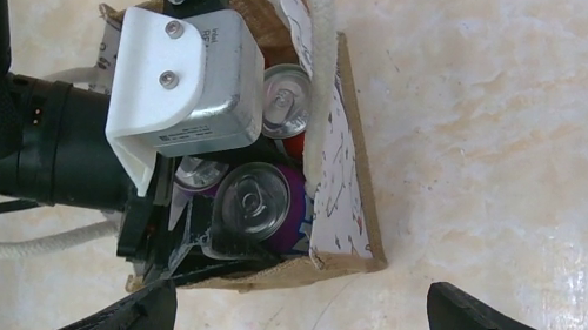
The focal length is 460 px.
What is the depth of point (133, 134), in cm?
15.1
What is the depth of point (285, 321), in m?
0.421
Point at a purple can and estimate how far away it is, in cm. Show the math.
Location: (262, 203)
Edge pixels: (260, 240), (269, 165)
Size in pixels = √((269 − 260)² + (240 − 165)²) = 76 px
Actual size ≈ 4.9 cm
Distance = focal length × actual size ÷ size in pixels = 460 × 4.9 ÷ 76 = 29.7 cm
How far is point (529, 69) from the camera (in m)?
0.371
